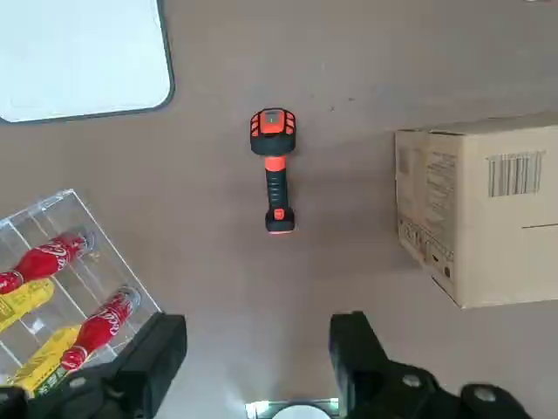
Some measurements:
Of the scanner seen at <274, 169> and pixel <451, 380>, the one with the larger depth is pixel <451, 380>.
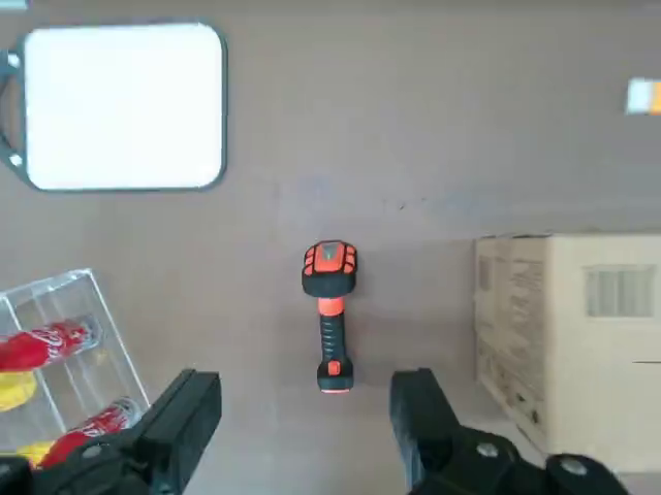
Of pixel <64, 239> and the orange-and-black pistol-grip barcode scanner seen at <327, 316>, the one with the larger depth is pixel <64, 239>.
